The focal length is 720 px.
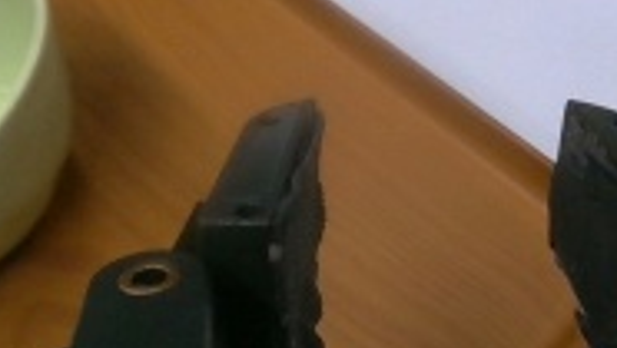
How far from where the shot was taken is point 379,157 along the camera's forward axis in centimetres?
23.4

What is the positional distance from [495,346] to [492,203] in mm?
45

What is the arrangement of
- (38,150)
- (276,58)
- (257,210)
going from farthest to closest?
(276,58) → (38,150) → (257,210)

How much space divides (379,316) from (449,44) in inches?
4.26

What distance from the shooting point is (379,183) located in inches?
8.99

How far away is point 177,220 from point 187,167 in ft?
0.066

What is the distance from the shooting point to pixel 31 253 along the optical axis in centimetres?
23.2

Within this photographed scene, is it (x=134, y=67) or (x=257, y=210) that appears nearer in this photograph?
(x=257, y=210)

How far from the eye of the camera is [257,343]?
0.079 meters

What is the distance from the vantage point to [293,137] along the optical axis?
93 mm

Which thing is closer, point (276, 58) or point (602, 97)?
point (602, 97)

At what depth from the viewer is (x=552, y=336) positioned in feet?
0.632

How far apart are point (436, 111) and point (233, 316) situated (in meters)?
0.172

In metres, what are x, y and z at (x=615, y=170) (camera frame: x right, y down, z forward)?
(0.036, 0.000, 0.082)

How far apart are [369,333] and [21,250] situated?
0.112 meters

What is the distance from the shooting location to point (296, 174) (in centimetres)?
8.6

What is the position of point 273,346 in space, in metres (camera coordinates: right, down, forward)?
(-0.004, 0.018, 0.079)

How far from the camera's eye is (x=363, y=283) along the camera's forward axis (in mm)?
210

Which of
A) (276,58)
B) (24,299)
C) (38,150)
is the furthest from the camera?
(276,58)

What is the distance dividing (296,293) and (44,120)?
14.1cm

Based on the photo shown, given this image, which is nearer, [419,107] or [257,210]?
[257,210]

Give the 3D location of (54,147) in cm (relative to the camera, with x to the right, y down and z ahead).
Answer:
(-7.3, -0.8, 21.4)

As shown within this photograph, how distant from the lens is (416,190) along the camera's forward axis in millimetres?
225
